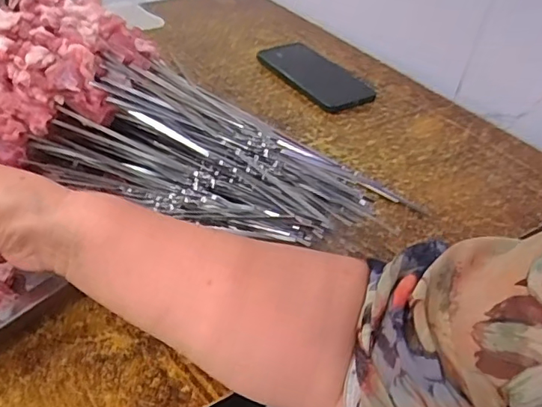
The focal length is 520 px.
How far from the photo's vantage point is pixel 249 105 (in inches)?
24.82

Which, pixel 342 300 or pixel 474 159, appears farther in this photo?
pixel 474 159

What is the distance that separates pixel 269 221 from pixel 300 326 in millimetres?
105

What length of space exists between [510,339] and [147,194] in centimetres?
27.4

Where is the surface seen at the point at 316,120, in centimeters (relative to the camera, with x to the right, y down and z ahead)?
(5.3, -9.8, 61.2)

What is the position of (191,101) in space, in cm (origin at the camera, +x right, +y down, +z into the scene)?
(-6.8, -8.7, 43.8)

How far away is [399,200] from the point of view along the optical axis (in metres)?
0.502

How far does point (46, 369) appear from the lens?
1.099 ft

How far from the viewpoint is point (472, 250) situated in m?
0.290

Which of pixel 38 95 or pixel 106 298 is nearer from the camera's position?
pixel 106 298

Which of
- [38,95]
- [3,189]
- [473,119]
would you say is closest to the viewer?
[3,189]

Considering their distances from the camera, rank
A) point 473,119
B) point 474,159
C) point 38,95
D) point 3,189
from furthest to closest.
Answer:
point 473,119 > point 474,159 > point 38,95 > point 3,189

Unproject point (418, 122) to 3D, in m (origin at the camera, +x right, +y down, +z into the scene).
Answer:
(0.175, -0.096, 0.624)

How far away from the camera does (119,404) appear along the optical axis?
1.053 feet

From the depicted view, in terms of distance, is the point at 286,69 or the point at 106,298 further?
the point at 286,69

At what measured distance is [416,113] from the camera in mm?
642

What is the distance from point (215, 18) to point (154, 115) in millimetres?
484

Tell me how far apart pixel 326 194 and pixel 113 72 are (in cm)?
20.1

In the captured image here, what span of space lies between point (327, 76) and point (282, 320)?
0.457m

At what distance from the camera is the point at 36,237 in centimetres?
28.5

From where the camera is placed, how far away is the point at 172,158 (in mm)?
413

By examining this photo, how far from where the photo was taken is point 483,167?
56.1 centimetres

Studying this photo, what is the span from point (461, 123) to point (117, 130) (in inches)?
16.20
